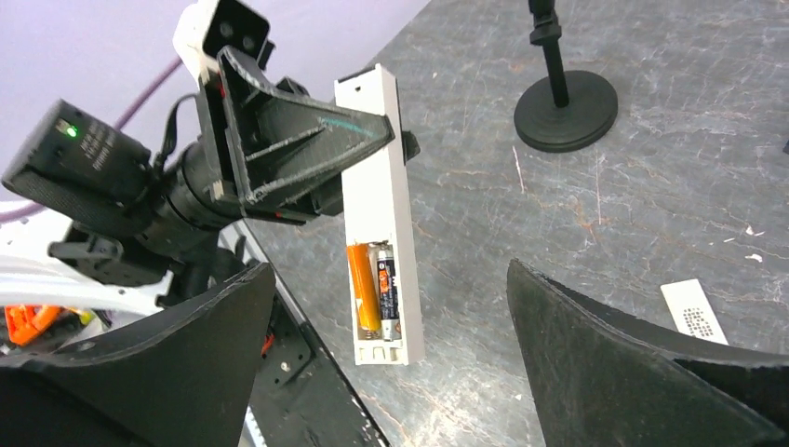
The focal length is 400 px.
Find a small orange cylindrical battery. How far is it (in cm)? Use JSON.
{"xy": [362, 289], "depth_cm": 19.6}
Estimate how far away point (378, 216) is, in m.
0.199
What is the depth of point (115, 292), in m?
0.399
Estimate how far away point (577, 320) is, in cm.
9.3
